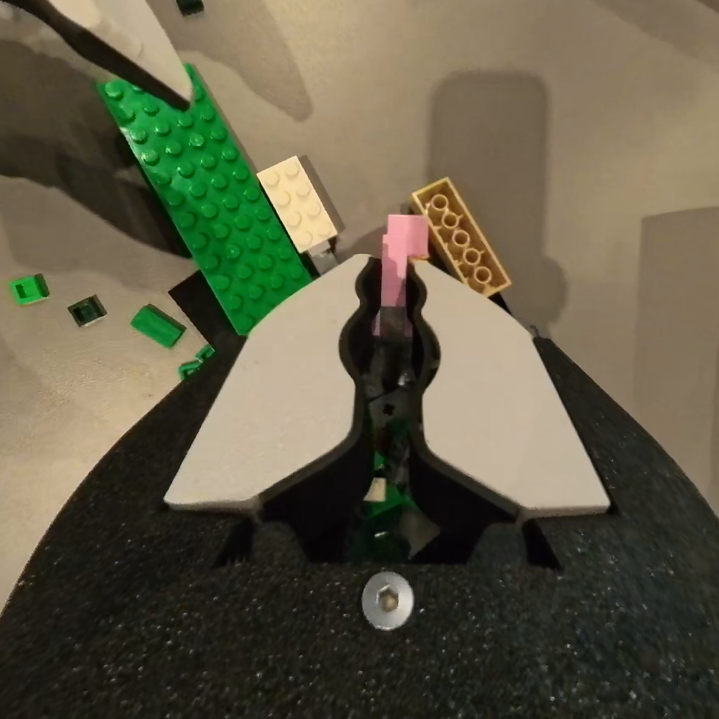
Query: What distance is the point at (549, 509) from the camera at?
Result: 6.5 cm.
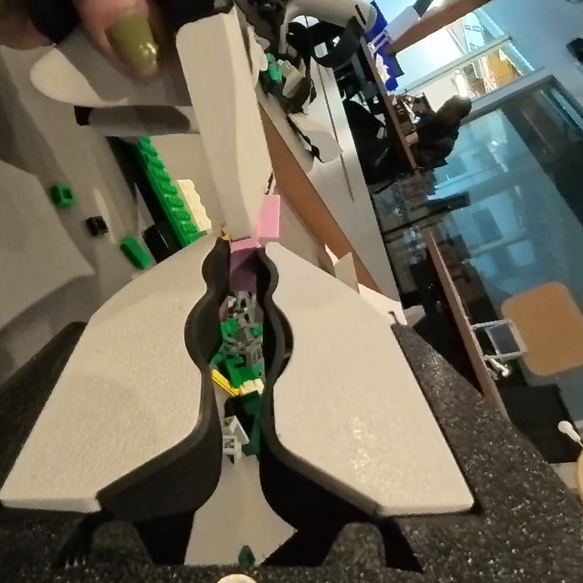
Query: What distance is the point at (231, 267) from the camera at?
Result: 13.4 cm.
